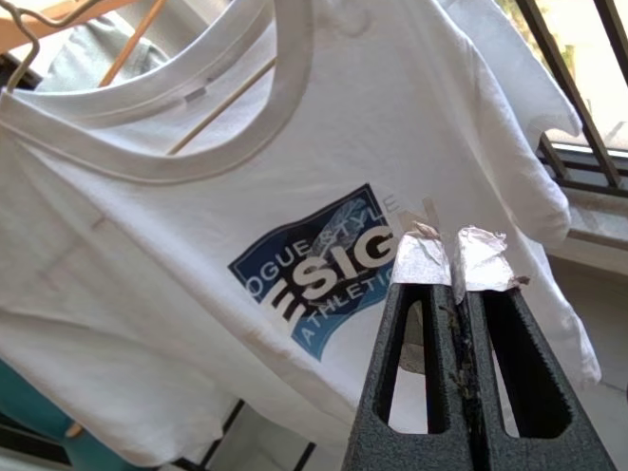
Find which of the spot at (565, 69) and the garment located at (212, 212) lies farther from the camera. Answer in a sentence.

Between the spot at (565, 69) and the garment located at (212, 212), the one lying at greater depth is the spot at (565, 69).

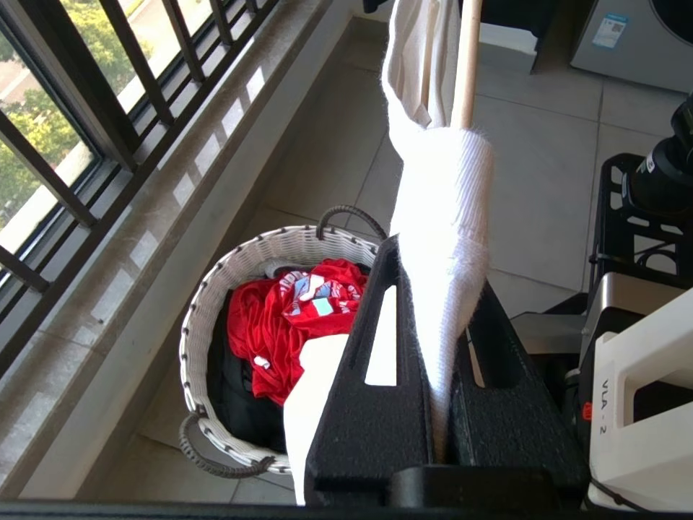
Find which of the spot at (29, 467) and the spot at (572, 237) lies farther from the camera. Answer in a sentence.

Between the spot at (29, 467) and the spot at (572, 237), the one lying at greater depth is the spot at (572, 237).

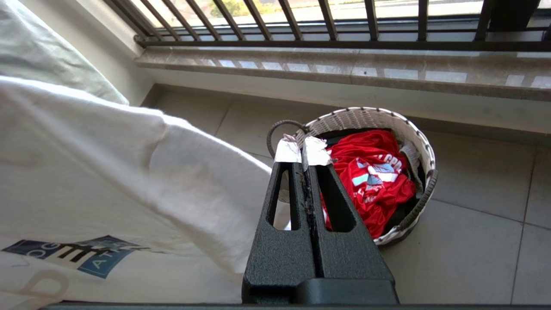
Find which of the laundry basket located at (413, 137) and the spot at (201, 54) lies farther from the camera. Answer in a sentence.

Between the laundry basket located at (413, 137) and the spot at (201, 54), the one lying at greater depth is the spot at (201, 54).

